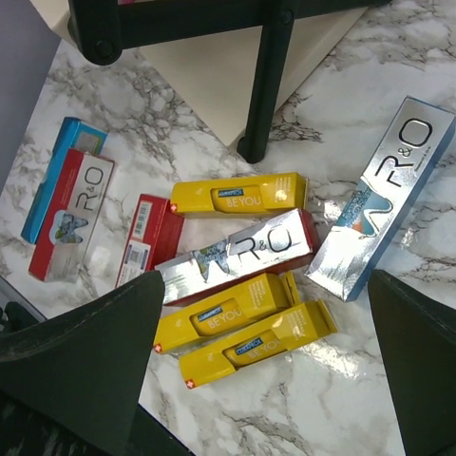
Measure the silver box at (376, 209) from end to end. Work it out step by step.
Actual span ≈ 18.3 cm
Edges: (330, 291), (434, 107)
Apparent span = √((434 - 330)² + (291 - 107)²) = 211 px
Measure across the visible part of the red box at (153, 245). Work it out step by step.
Actual span ≈ 5.8 cm
Edges: (128, 239), (176, 251)
Apparent span = √((176 - 128)² + (251 - 239)²) = 49 px
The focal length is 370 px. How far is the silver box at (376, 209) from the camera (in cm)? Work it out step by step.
Distance = focal length × actual span / apparent span = 370 × 18.3 / 211 = 32.1 cm
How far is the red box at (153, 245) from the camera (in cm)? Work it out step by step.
Distance = focal length × actual span / apparent span = 370 × 5.8 / 49 = 43.8 cm
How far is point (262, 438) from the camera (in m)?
0.384
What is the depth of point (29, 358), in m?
0.069
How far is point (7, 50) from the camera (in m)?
0.617
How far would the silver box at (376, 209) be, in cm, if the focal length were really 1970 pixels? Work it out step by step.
Distance = focal length × actual span / apparent span = 1970 × 18.3 / 211 = 170.9 cm
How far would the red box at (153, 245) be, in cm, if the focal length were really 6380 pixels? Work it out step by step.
Distance = focal length × actual span / apparent span = 6380 × 5.8 / 49 = 755.2 cm
